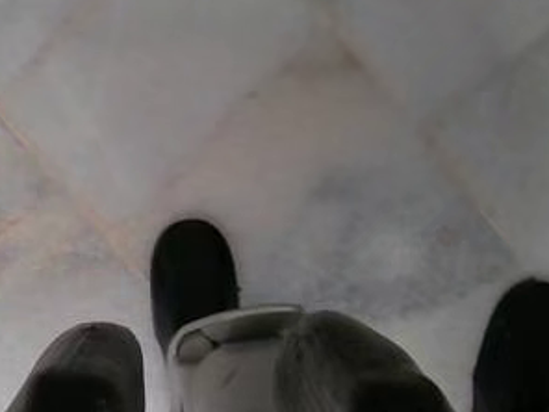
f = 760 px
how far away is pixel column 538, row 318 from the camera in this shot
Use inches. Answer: 26.5in
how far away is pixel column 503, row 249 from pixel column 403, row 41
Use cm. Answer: 19.6cm
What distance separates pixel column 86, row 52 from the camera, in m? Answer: 0.630m
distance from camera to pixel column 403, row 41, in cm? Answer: 67.2cm
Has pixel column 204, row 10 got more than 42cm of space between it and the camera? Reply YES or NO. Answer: YES
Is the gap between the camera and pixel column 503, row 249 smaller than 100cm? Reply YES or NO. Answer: YES
